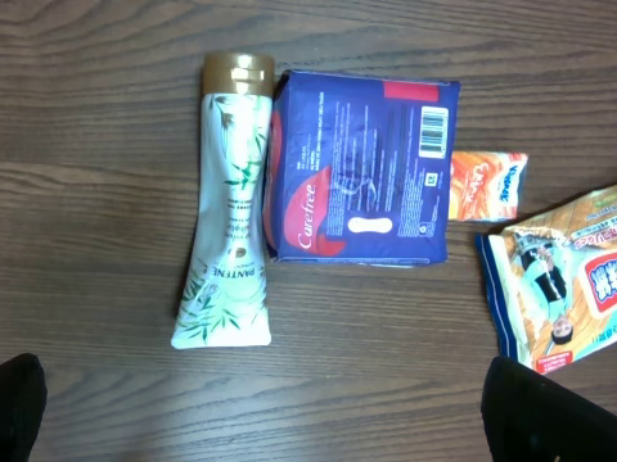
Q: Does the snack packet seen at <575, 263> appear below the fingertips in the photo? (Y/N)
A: N
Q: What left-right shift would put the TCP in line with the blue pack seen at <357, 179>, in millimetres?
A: 64 millimetres to the right
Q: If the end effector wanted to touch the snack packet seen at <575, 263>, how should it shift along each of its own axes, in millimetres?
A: 249 millimetres to the right, 93 millimetres down, 210 millimetres forward
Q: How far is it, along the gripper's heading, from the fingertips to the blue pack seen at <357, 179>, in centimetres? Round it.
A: 19 centimetres
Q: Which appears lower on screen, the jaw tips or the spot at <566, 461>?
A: the spot at <566, 461>
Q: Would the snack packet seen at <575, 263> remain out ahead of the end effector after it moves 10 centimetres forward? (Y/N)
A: Y
